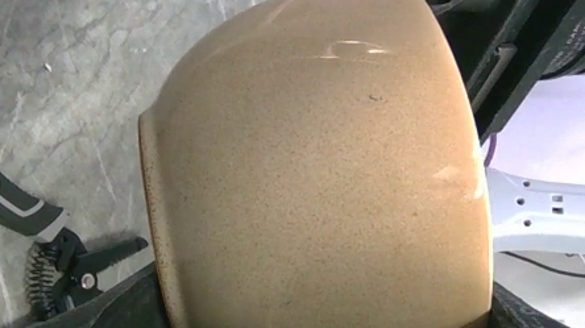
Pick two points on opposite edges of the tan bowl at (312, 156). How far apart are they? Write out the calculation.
True size ≈ 6.3 cm
Opposite edges: (151, 221), (482, 174)
Apparent size = √((482 − 151)² + (221 − 174)²) = 334 px
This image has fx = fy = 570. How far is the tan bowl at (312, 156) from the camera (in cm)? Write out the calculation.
Depth = focal length × true size ÷ apparent size = 570 × 6.3 ÷ 334 = 10.8 cm
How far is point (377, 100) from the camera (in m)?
0.102
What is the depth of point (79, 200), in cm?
29.8
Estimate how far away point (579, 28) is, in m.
0.201
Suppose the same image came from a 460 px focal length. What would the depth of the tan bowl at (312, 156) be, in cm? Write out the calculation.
Depth = focal length × true size ÷ apparent size = 460 × 6.3 ÷ 334 = 8.7 cm
